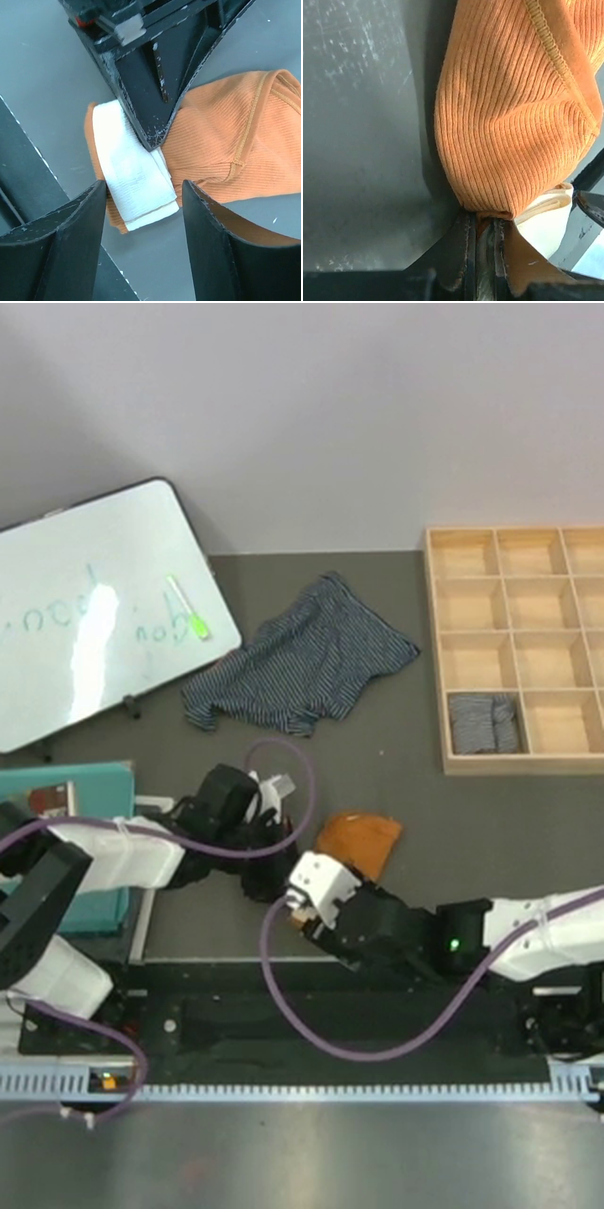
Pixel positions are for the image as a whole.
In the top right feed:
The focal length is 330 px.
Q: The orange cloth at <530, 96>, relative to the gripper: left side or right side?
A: right
